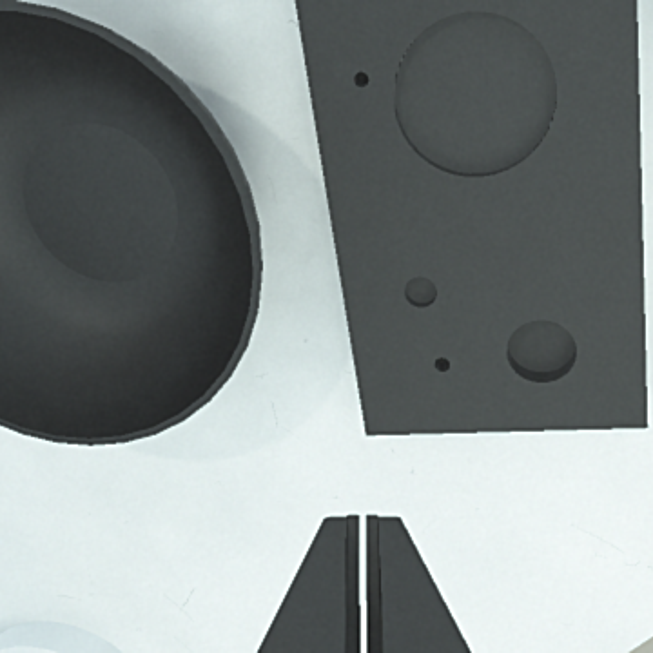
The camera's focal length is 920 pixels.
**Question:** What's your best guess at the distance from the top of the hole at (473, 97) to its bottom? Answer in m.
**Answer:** 0.004 m.

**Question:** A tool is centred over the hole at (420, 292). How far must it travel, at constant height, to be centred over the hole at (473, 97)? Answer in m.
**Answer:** 0.068 m.

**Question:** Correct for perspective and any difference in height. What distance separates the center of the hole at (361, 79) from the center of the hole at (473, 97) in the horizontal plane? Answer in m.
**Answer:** 0.036 m.

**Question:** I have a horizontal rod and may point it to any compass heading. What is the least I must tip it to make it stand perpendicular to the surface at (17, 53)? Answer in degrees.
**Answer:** 41°.

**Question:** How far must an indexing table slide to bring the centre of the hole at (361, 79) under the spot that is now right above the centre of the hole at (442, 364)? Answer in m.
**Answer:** 0.102 m.

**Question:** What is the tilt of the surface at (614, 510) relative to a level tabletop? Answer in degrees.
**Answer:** 0°.

